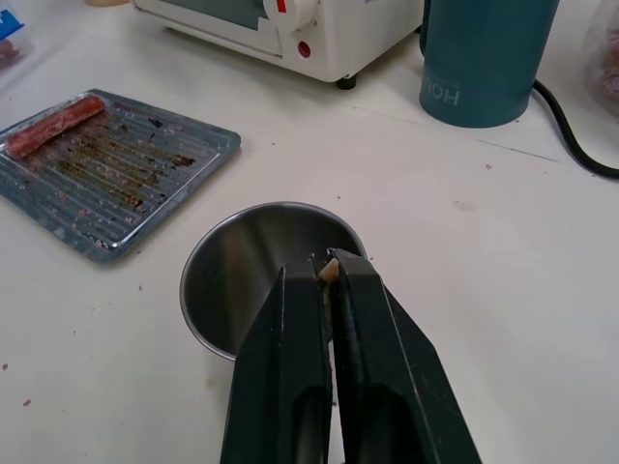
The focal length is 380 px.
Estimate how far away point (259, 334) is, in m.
0.07
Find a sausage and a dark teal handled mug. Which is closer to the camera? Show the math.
Sausage: at (24, 142), depth ≈ 32.8 cm
Dark teal handled mug: at (482, 45), depth ≈ 24.2 cm
Comparison: 24.2 < 32.8
Answer: dark teal handled mug
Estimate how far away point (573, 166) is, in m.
0.25
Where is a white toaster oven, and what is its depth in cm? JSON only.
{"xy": [323, 39], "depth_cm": 28.0}
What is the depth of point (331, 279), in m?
0.09
